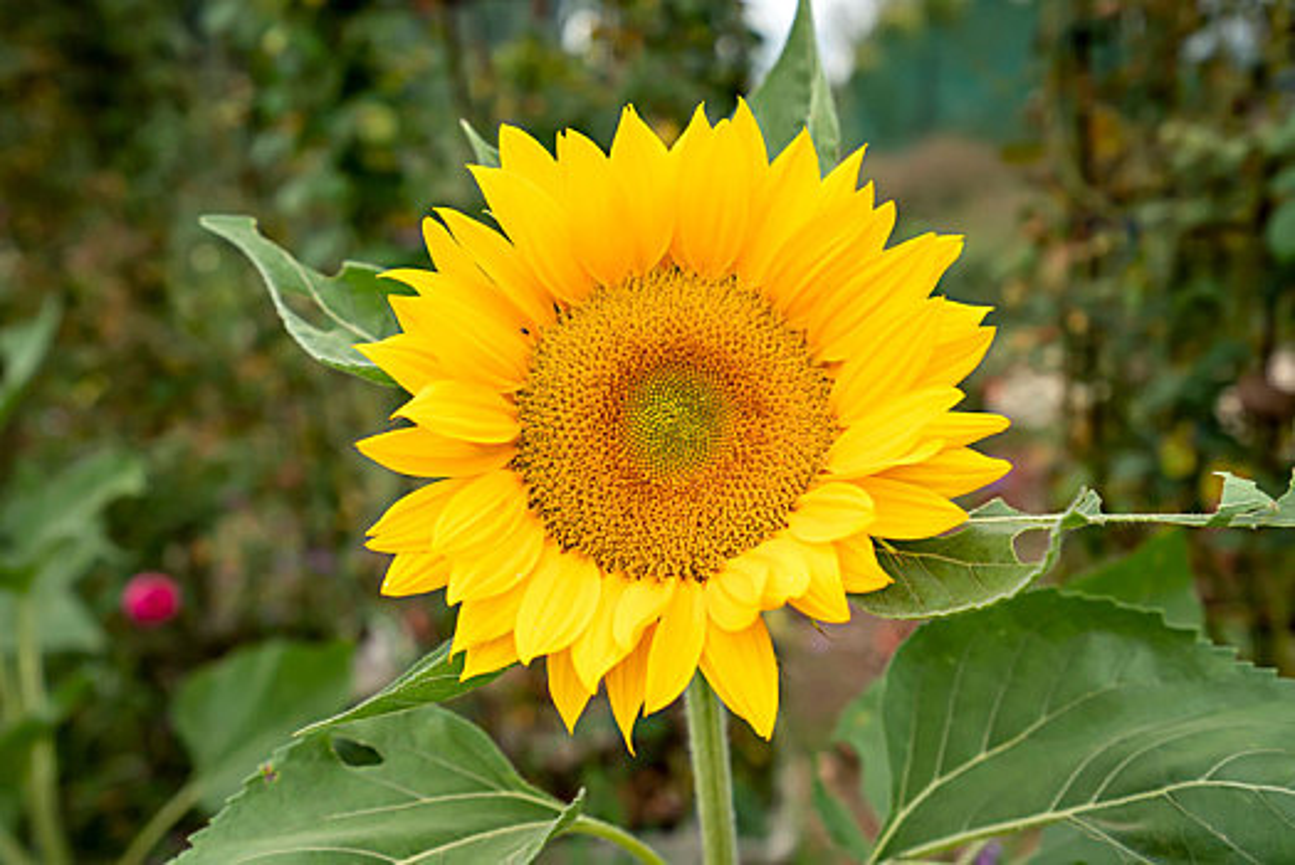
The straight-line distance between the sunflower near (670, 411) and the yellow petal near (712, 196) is 0.058 metres.
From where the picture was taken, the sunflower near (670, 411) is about 0.428 metres away.
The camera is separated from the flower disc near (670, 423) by 0.426 metres.
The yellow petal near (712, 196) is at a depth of 0.399 metres.
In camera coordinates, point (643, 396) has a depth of 0.427 metres.
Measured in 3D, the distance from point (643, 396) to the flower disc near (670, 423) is 0.010 metres.
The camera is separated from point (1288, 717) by 0.398 metres.
